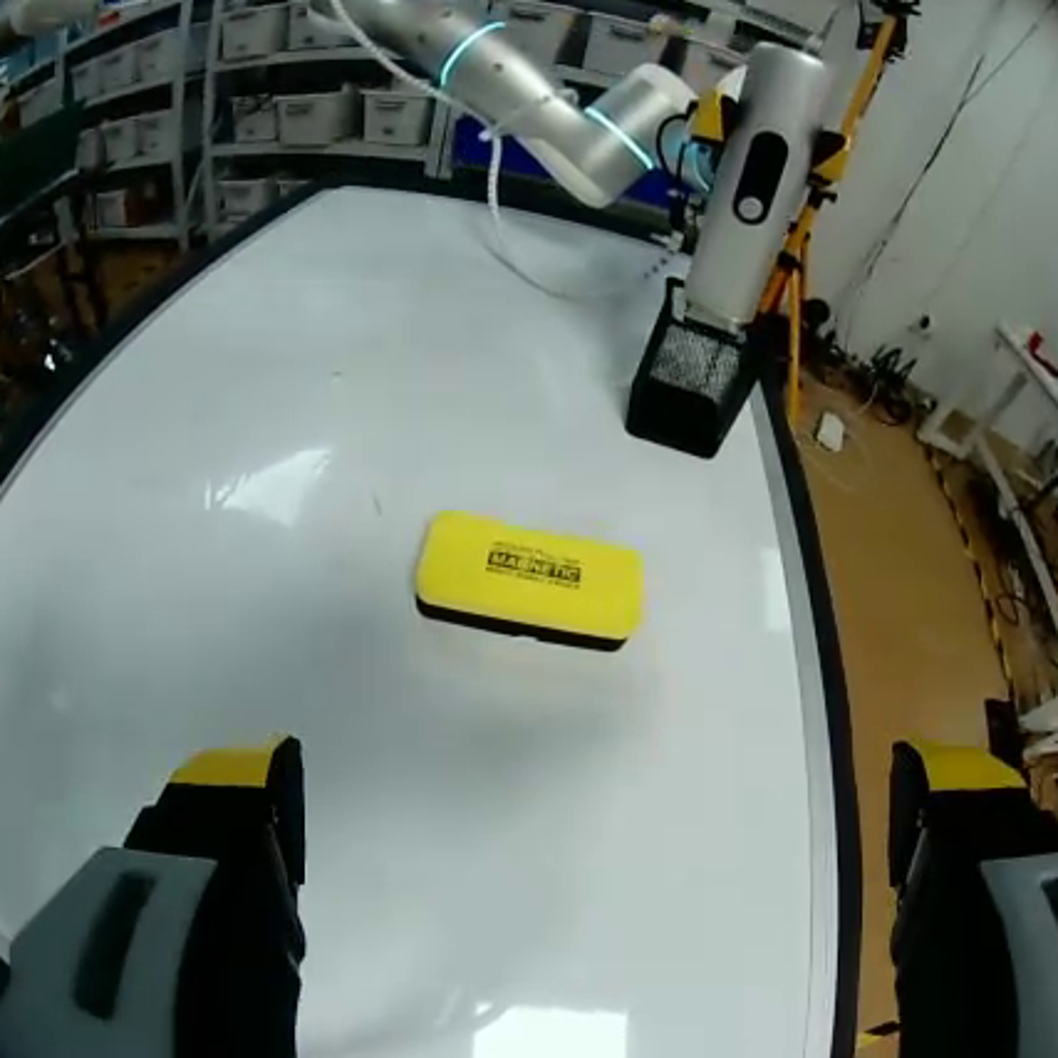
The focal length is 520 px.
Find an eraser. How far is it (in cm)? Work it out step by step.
Location: (529, 576)
Edges: (417, 558), (642, 606)
Span in pixels = √((642 - 417)² + (606 - 558)²) = 230 px
Actual span ≈ 11.5 cm
Distance = focal length × actual span / span in pixels = 520 × 11.5 / 230 = 26.0 cm
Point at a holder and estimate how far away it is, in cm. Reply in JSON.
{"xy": [690, 382], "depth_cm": 34.2}
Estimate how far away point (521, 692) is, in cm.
23.7
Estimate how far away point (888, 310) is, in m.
2.262
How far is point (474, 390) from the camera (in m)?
0.362
